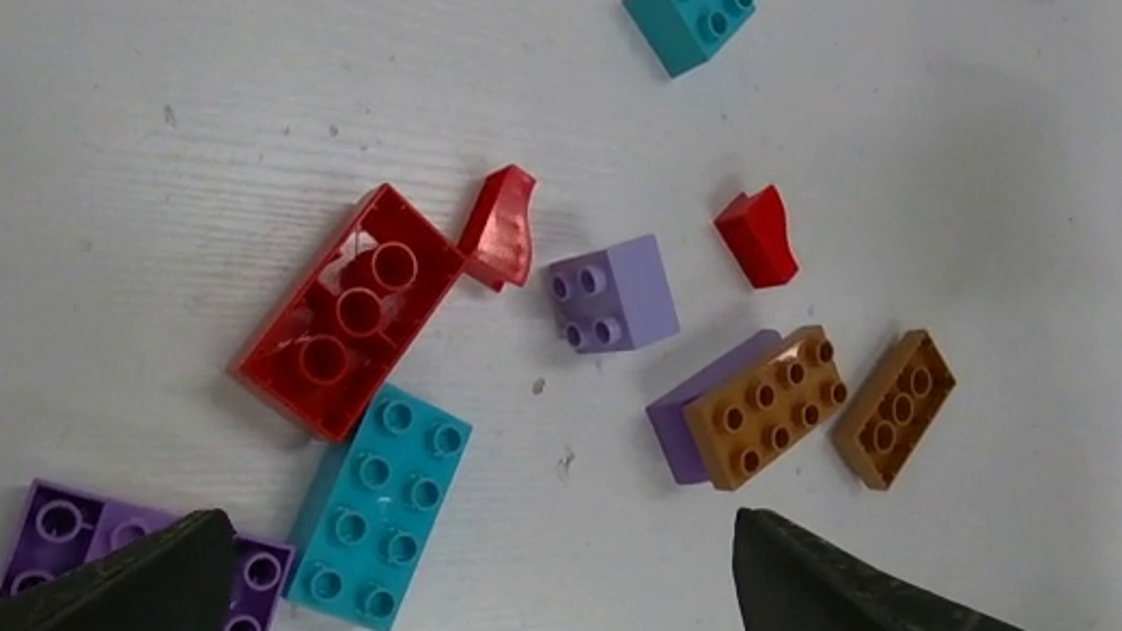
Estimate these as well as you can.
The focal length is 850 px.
If the camera pans steadily, which direction, right or left, keeps the teal brick at (377,494) in view the longest?
A. left
B. right
A

If each half of the frame held a separate inventory, which half's inventory, right or left, would be missing the teal brick at (377,494)?
A. left
B. right
B

